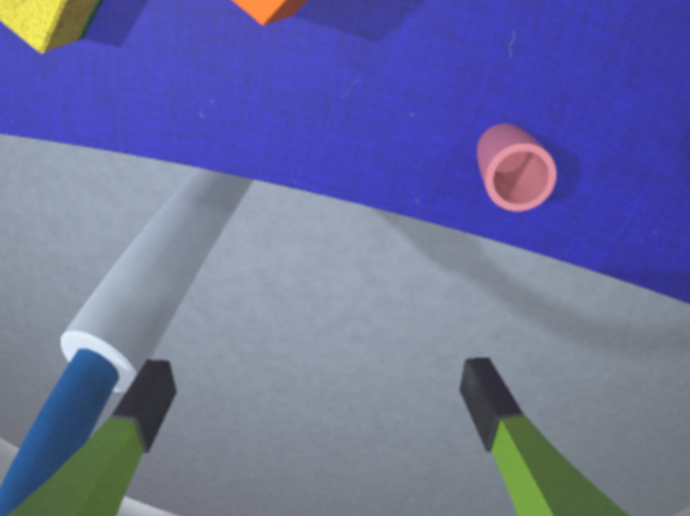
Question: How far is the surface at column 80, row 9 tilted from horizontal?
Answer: about 90 deg

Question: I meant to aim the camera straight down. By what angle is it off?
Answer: about 37 deg

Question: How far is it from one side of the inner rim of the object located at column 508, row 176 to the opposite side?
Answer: about 0.03 metres

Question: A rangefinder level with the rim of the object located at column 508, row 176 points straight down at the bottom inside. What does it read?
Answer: about 0.03 metres

